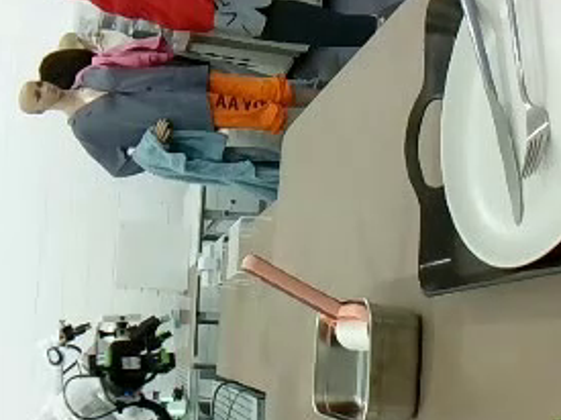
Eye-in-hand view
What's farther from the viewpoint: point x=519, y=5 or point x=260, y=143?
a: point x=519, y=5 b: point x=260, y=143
b
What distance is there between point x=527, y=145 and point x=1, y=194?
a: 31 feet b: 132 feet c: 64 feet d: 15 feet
d
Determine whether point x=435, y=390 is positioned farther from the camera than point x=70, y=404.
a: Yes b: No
b
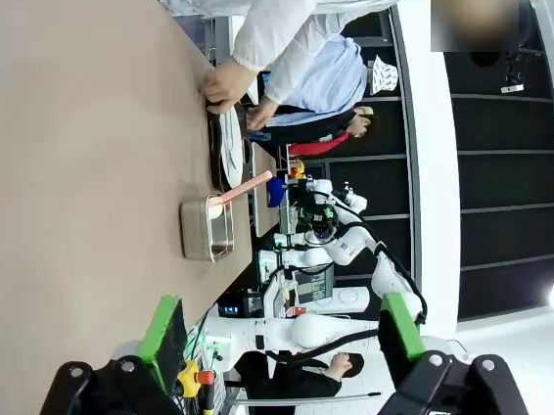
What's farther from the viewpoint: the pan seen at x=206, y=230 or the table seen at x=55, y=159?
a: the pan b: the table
a
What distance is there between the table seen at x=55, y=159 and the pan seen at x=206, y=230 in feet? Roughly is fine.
1 foot.
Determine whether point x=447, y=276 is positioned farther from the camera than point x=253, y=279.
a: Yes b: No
a
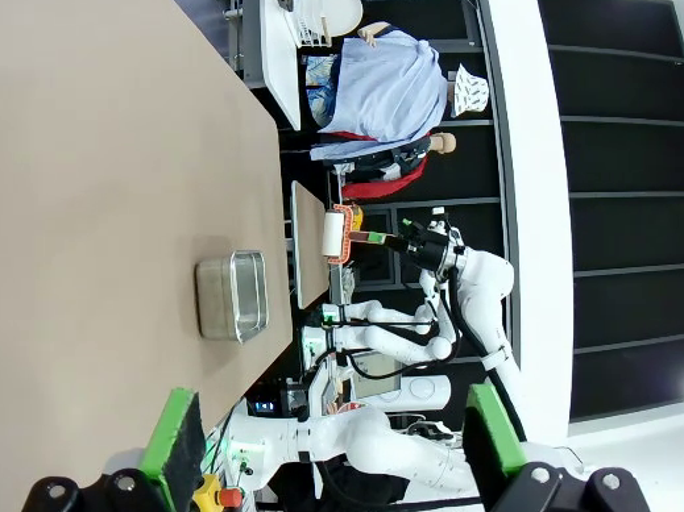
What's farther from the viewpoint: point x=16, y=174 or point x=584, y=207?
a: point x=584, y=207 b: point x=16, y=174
a
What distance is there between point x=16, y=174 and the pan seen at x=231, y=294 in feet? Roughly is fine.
1 foot.
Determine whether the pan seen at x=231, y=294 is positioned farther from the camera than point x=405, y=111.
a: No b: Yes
a
